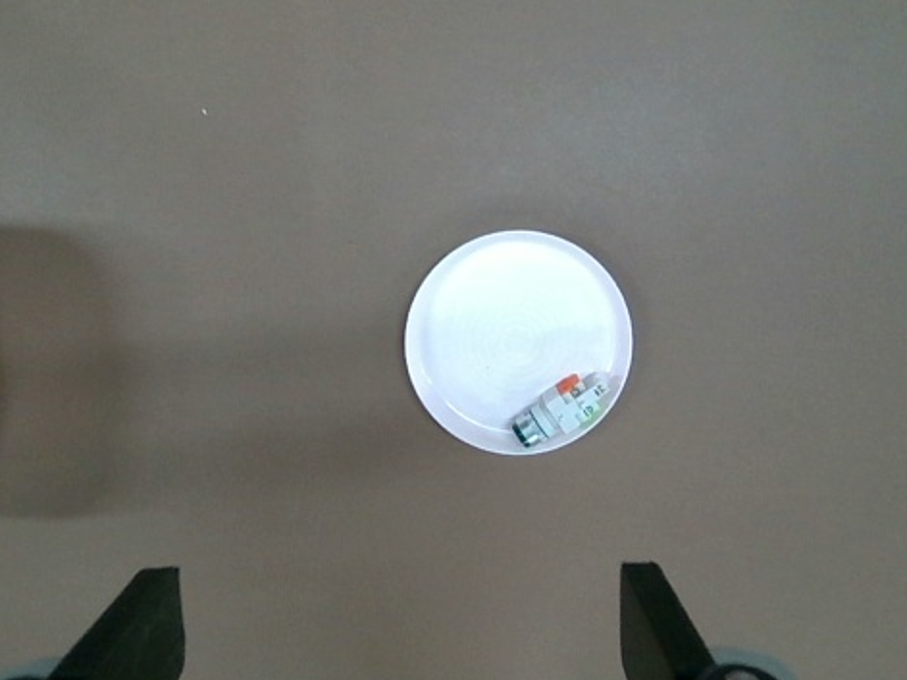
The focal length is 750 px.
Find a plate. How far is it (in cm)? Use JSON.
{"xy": [517, 313], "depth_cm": 61.8}
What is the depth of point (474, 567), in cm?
64.7
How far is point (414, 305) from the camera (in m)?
0.61
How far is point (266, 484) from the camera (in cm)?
64.5
